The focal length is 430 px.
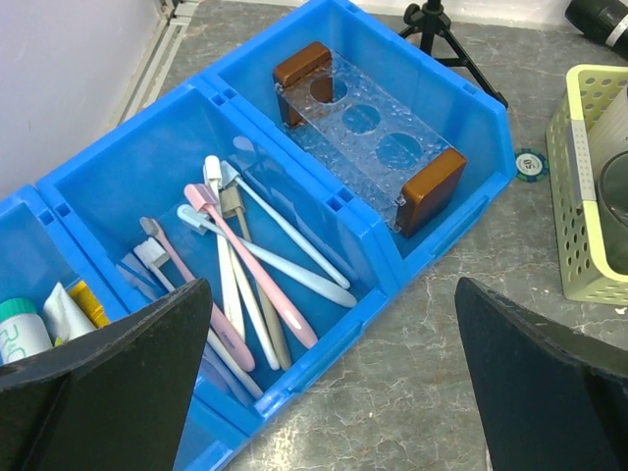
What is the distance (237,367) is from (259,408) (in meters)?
0.057

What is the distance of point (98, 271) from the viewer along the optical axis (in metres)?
0.291

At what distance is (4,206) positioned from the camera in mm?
315

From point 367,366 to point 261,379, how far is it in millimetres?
89

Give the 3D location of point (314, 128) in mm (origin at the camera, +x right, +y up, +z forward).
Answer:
(1, 97, 383)

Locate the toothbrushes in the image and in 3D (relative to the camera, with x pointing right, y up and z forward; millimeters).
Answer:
(254, 268), at (-51, -29, 374)

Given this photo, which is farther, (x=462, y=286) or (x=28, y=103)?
(x=28, y=103)

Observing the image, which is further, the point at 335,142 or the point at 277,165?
the point at 335,142

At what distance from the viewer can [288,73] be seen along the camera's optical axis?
1.291 ft

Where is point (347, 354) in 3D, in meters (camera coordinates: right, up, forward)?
(0.029, -0.102, 0.362)

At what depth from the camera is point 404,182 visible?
0.347 meters

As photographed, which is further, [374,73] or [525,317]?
[374,73]

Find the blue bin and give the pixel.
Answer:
(362, 295)

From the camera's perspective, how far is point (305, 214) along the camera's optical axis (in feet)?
1.143

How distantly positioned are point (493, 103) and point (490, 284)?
158 mm

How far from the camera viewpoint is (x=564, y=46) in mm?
492

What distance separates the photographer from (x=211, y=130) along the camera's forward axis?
0.395 metres

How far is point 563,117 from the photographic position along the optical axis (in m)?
0.385

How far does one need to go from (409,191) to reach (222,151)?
191 mm
